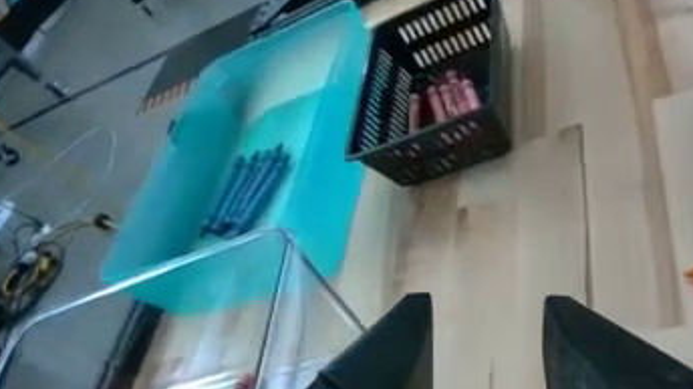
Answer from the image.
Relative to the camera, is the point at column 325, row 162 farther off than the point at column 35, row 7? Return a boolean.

false

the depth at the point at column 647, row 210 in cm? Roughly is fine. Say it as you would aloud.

thirty-three centimetres

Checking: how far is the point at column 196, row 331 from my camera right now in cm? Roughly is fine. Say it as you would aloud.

fifty-one centimetres

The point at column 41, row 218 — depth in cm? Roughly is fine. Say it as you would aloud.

three hundred thirty-two centimetres

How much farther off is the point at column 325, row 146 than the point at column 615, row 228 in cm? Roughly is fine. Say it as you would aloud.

thirteen centimetres

